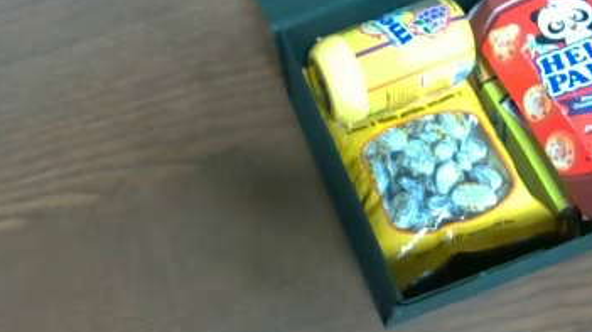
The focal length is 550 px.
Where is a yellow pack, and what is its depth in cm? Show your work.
Pixel: (451, 204)
Endpoints: (412, 106), (474, 250)
Size in the image = √((474 − 412)² + (250 − 106)²) = 157 px
Physical size ≈ 9.9 cm
Distance = focal length × physical size ÷ size in the image = 550 × 9.9 ÷ 157 = 34.7 cm
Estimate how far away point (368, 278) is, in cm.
34.3
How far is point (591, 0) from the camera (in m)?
0.304
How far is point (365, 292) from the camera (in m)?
0.352
